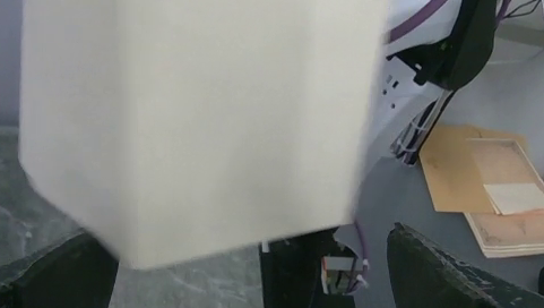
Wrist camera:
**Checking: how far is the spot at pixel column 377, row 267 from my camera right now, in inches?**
28.7 in

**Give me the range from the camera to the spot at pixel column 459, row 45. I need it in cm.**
46.6 cm

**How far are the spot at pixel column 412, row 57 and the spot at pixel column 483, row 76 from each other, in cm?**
59.6 cm

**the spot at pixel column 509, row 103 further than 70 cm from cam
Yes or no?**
yes

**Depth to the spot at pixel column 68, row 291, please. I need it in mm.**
111 mm

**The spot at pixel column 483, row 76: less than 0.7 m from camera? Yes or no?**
no

